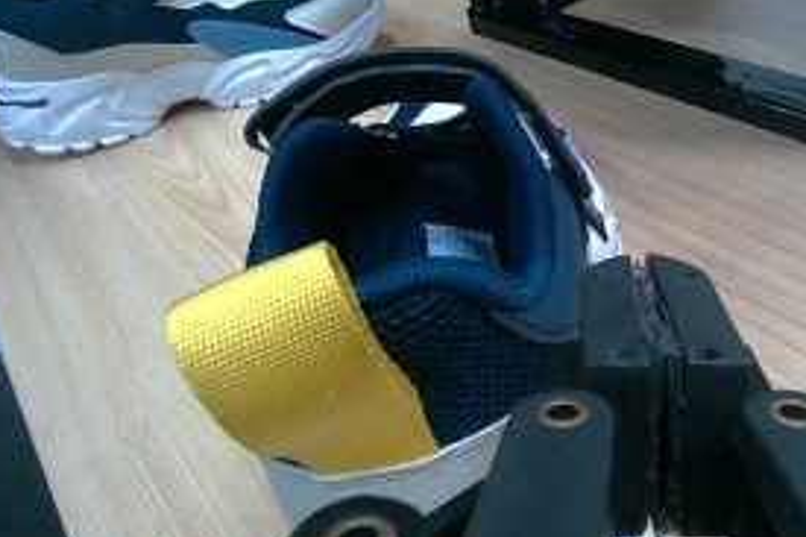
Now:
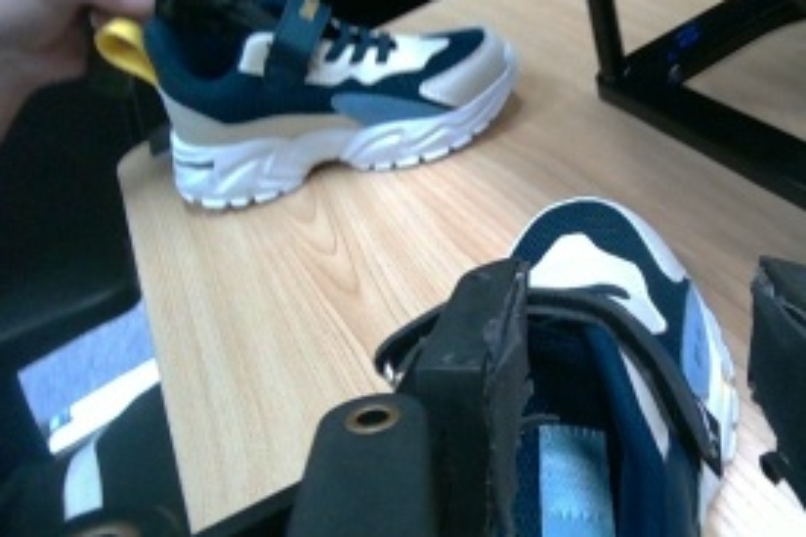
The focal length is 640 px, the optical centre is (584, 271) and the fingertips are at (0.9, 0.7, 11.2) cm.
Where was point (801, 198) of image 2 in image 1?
[667, 86]
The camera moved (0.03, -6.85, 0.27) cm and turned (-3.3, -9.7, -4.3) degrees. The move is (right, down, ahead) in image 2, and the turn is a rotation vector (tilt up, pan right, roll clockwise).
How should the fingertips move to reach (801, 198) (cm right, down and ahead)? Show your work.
In image 1: (667, 86)
Lens distortion: small
Without the rotation = (667, 86) rotated by (3.3, 9.7, 4.3) degrees = (800, 48)
Disparity in y = 48 − 198 = -150 px
Pixels from centre = 48 − 271 = -223 px
Depth = (focal length × move down − pixels from centre × move ahead) ÷ disparity = (640 × (-6.85) − (-223) × 0.27) ÷ (-150) = (-4384 − (-60.21)) ÷ (-150) = -4323.79 ÷ (-150) = 28.8 cm
Right of the camera = (x − centre x) × depth ÷ focal length = (801 − 584) × 28.8 ÷ 640 = 9.8 cm
Down from the camera = (y − centre y) × depth ÷ focal length = (198 − 271) × 28.8 ÷ 640 = -3.3 cm
Offset = (right, down, depth) − fingertips = (9.8, -3.3, 28.8) − (0.9, 0.7, 11.2) = (8.9, -4.0, 17.6) cm
Between the fingers? no
